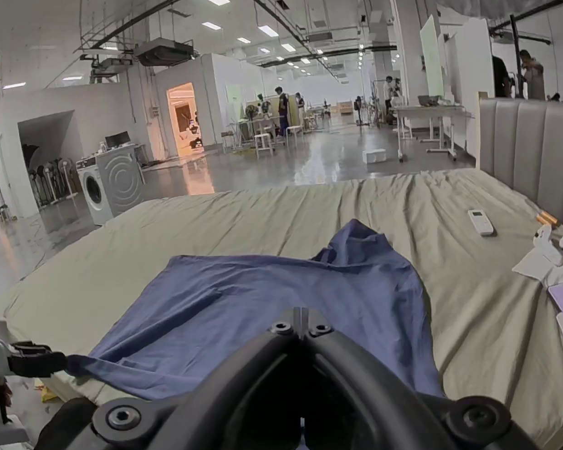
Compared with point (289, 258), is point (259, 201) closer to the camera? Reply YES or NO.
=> NO.
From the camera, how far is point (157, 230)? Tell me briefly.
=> Maybe 1007mm.
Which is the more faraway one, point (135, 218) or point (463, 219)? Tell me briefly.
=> That's point (135, 218).
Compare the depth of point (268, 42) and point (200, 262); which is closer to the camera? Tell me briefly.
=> That would be point (200, 262).
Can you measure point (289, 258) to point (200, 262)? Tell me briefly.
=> roughly 259mm
